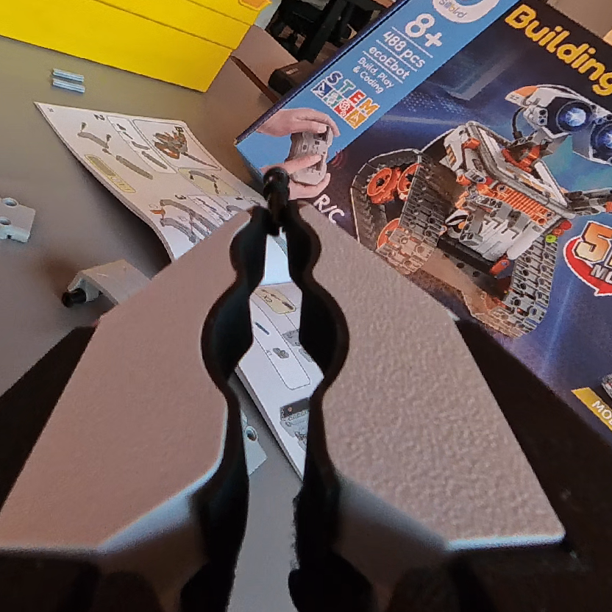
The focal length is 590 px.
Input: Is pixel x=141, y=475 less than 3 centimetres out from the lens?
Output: No
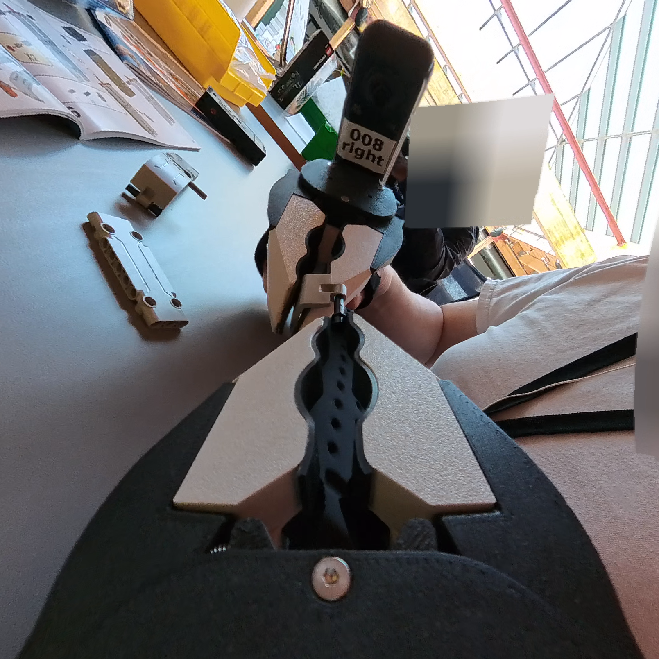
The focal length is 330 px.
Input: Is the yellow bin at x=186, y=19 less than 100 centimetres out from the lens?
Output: Yes
